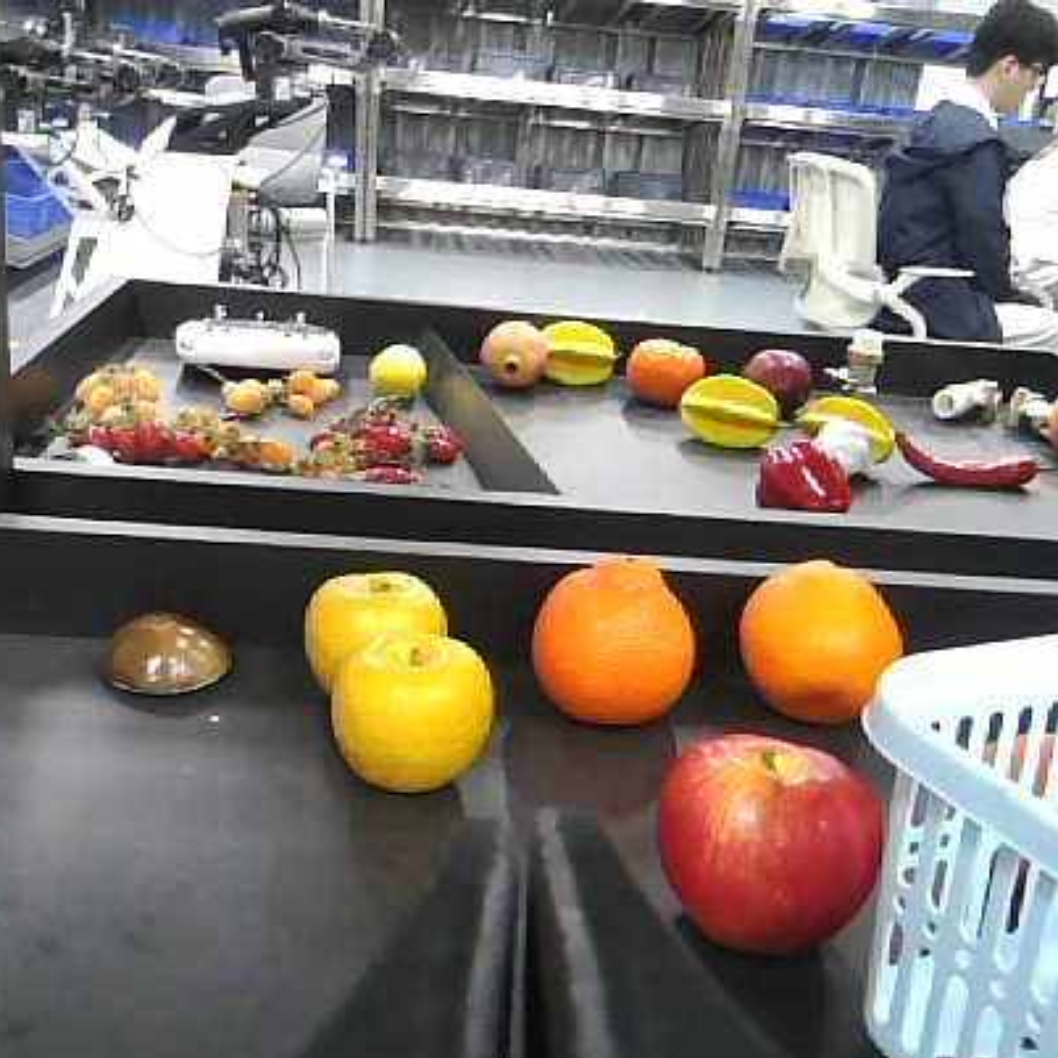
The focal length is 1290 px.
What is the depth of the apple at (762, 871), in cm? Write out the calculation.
Actual span ≈ 9.2 cm
Edges: (749, 952), (784, 741)
Apparent span = √((784 − 749)² + (952 − 741)²) = 214 px
Depth = focal length × actual span / apparent span = 1290 × 9.2 / 214 = 55.5 cm
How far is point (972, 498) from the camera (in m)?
1.278
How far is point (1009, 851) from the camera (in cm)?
42.9
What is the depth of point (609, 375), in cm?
157.0
